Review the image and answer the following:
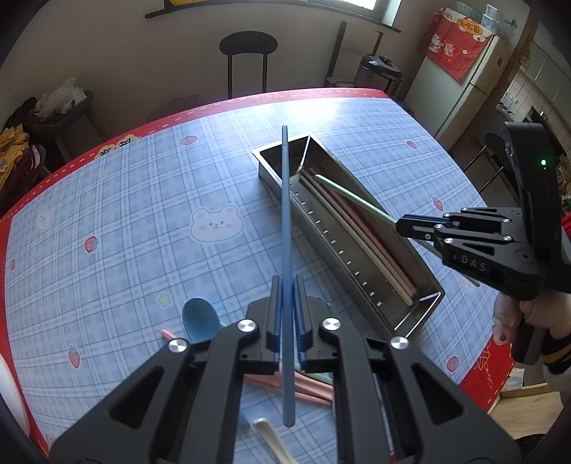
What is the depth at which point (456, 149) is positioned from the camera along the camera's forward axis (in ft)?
5.131

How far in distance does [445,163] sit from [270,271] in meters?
0.471

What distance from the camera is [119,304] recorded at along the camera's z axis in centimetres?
19.1

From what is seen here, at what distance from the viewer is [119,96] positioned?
0.660m

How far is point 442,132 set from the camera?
1.274m

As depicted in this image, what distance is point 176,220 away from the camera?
25.1 centimetres

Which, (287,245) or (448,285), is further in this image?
(448,285)

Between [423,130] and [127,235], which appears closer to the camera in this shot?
[127,235]

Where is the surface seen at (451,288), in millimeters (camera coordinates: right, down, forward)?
(254, 89, 257)

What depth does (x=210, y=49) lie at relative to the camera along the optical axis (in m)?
0.725

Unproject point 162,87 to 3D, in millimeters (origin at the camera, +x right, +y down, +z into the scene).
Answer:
(-592, -685, 769)

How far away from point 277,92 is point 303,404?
0.544 meters

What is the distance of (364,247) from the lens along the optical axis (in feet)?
0.866

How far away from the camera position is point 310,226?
0.755ft

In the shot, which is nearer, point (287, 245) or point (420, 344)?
point (287, 245)

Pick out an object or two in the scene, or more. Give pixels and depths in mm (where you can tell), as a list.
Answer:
- fridge (466, 75)
- steel tray (425, 307): 211 mm
- blue chopstick (285, 221): 143 mm

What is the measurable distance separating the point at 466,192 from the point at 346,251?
371mm

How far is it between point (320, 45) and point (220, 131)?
1150 mm
